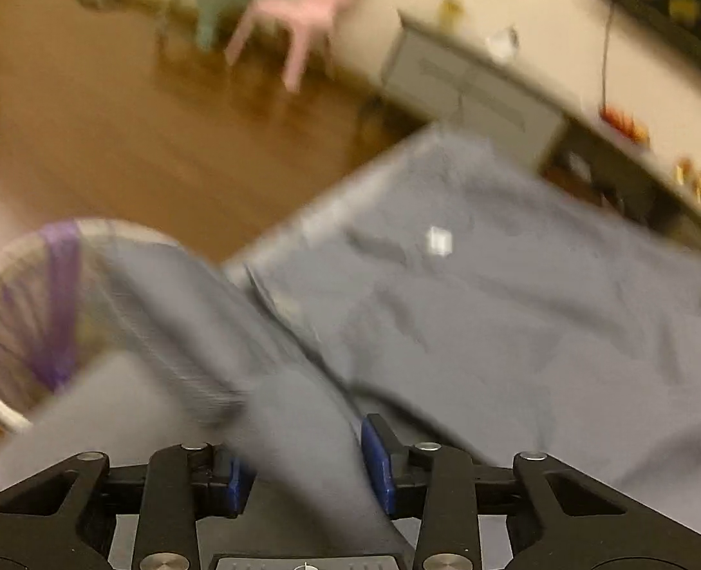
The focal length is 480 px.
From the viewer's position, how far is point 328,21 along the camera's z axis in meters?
1.97

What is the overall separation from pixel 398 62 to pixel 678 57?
1.16 metres

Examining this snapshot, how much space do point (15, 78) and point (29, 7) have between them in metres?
1.15

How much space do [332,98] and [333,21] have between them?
432mm

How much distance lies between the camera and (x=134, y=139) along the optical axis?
1.32 metres

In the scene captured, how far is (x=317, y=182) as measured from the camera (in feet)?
4.82

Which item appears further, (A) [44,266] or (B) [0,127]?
(B) [0,127]

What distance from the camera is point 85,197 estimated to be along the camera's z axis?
1.07m

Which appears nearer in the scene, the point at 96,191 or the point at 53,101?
the point at 96,191

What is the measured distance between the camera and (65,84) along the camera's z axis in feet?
4.82

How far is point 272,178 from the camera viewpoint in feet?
4.59

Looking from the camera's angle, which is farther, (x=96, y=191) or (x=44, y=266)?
(x=96, y=191)

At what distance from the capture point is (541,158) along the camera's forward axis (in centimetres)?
161.6

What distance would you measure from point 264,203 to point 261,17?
45.71 inches

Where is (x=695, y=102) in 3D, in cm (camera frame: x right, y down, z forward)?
(142.3, -77.1, 150.8)

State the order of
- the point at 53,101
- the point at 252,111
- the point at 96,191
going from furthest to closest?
the point at 252,111 → the point at 53,101 → the point at 96,191

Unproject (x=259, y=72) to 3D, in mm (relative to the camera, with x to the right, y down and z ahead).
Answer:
(-388, -958, 2010)

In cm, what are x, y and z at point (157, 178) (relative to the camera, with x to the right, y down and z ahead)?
(-51.4, -29.6, 122.0)

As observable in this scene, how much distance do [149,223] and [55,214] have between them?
9.57 inches

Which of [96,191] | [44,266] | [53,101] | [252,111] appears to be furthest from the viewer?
[252,111]

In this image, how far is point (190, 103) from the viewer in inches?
62.83

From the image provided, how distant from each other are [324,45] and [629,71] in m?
1.37

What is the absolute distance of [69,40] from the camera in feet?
5.77
